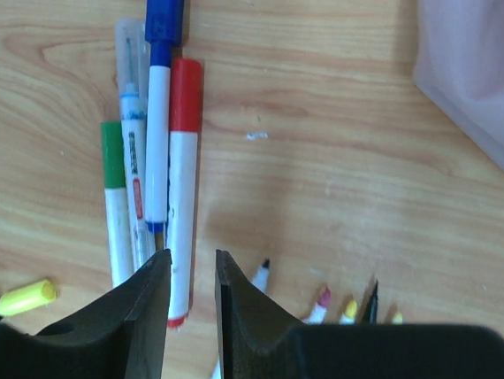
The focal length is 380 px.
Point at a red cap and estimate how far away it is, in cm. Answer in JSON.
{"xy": [187, 75], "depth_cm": 15.9}
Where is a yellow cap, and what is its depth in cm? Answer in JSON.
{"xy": [30, 297], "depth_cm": 19.8}
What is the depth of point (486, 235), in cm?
15.4
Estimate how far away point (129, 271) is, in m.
0.183
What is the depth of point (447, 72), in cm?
11.8
